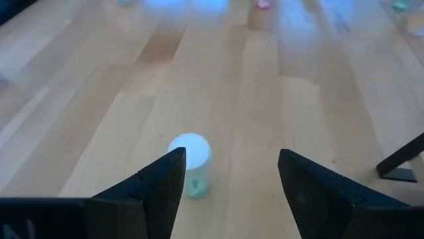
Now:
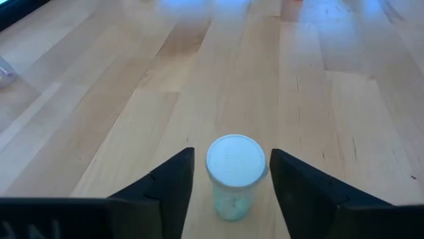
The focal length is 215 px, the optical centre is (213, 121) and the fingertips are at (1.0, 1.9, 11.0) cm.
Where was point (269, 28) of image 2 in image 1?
[236, 37]
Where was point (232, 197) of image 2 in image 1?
[194, 179]
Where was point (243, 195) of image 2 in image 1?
[201, 177]
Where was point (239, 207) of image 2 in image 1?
[200, 187]
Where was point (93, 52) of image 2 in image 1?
[78, 57]
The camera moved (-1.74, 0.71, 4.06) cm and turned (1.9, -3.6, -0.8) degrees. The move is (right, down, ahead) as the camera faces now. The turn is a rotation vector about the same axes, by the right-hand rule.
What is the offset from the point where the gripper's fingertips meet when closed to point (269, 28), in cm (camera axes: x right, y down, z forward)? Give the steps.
Match in image 1: (236, 37)
Lens distortion: small, but the parallax is too slight for a reliable depth
Depth by eye ≈ 28.1 cm
Right of the camera = (x - centre x) · depth / focal length = (269 - 213) · 28.1 / 215 = 7.3 cm
Down from the camera = (y - centre y) · depth / focal length = (28 - 121) · 28.1 / 215 = -12.2 cm
From the fingertips = (right, down, depth) - fingertips = (7.3, -12.2, 28.1) - (1.0, 1.9, 11.0) = (6.3, -14.1, 17.1) cm
Would closing now pinch that exact spot? no
